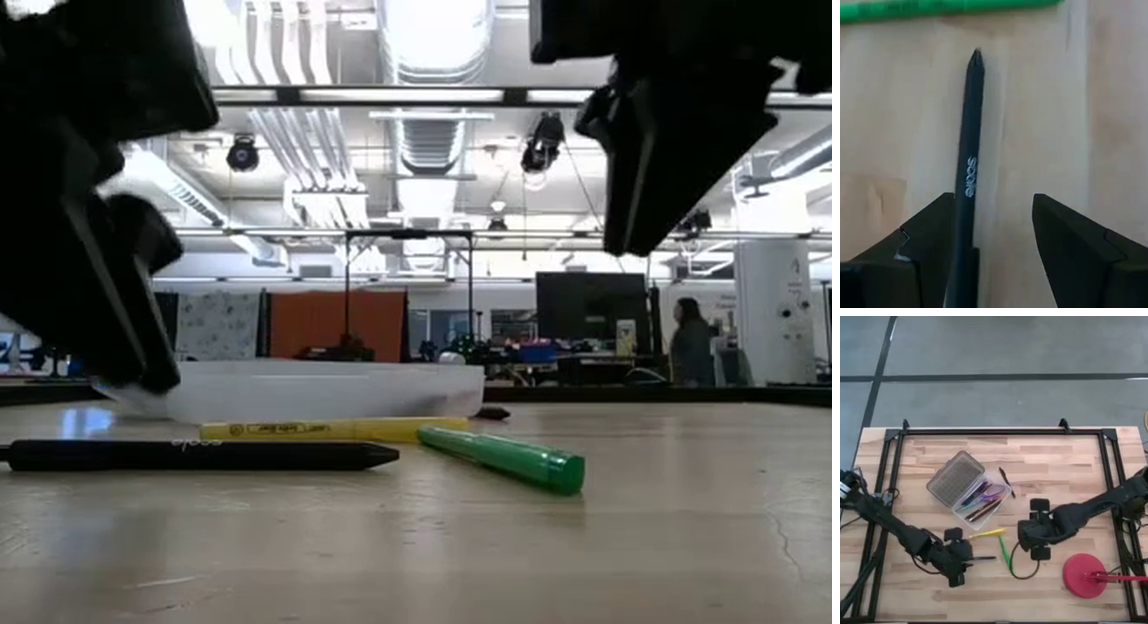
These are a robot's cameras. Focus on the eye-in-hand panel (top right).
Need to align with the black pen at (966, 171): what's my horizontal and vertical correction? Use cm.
1.1 cm left and 0.4 cm up in the tool frame.
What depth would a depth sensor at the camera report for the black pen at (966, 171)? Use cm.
Depth: 13.1 cm.
